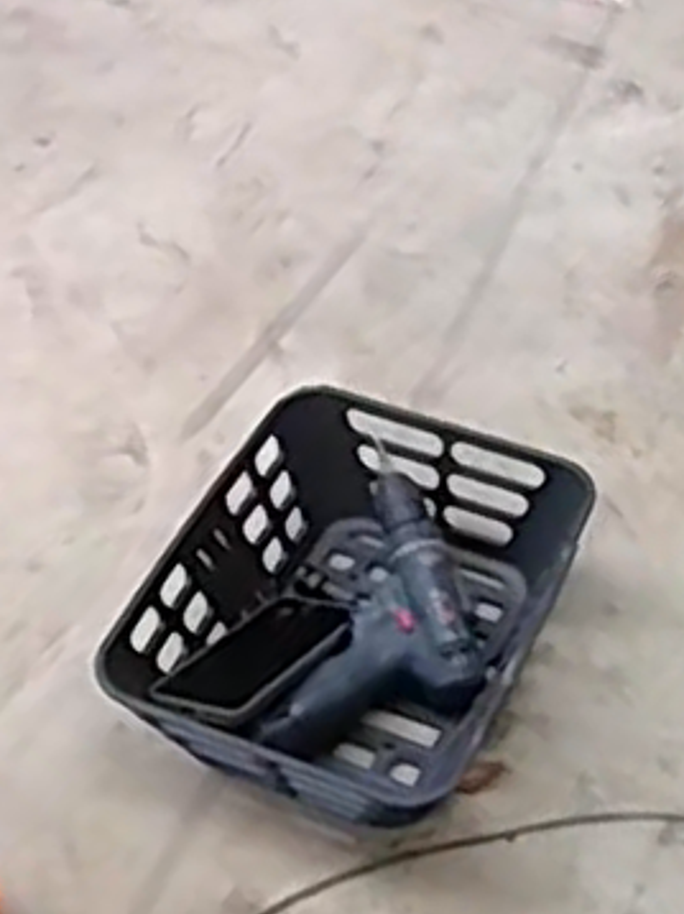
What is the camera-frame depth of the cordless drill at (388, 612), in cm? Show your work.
Edges: (384, 448), (263, 743)
Physical size across the line of sight: about 23.8 cm
Apparent size = sqrt((384 - 263)^2 + (743 - 448)^2) = 319 px
Focal length: about 1450 px
Depth = focal length * physical size / apparent size = 1450 * 23.8 / 319 = 108.2 cm
